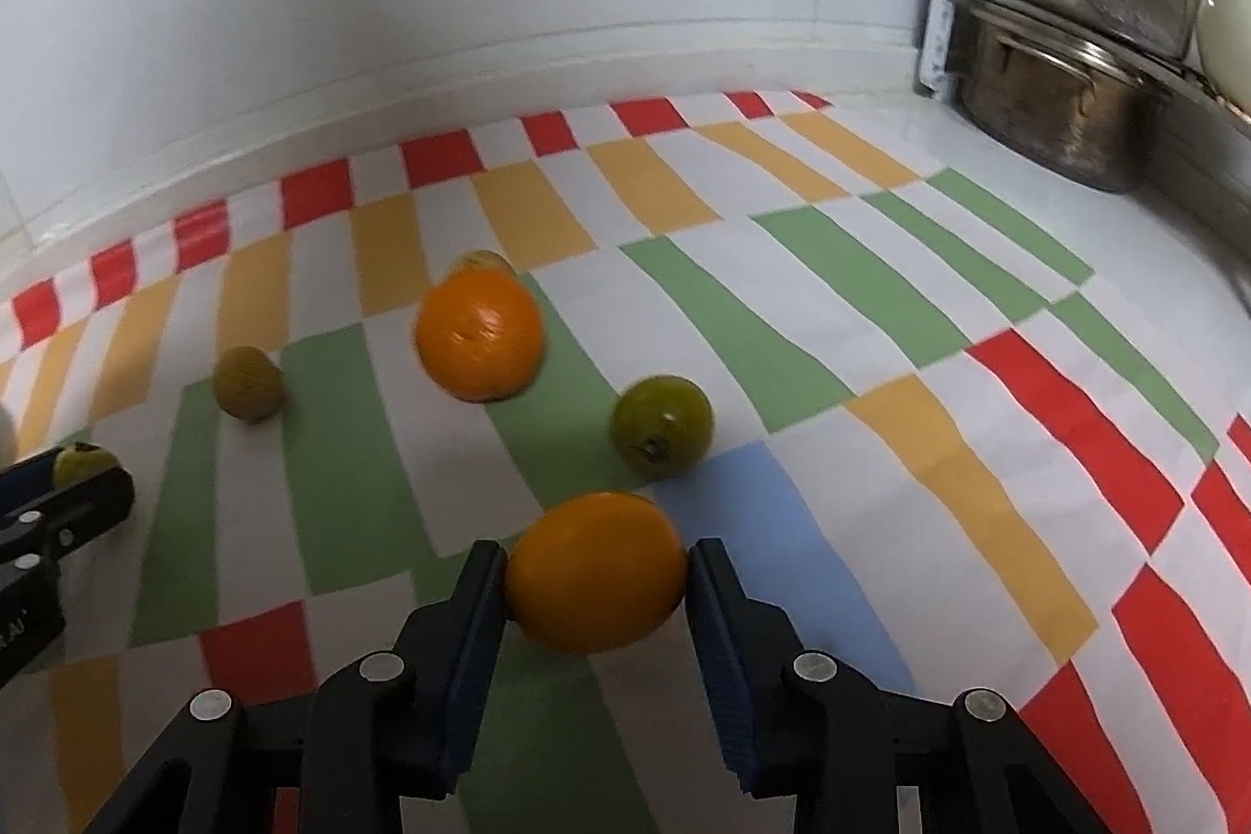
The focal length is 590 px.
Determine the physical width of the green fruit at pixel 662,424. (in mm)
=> 29 millimeters.
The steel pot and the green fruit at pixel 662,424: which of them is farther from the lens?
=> The steel pot.
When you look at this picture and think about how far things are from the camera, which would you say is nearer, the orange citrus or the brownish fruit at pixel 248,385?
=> The orange citrus.
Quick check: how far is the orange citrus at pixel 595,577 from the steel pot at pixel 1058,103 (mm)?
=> 478 millimeters.
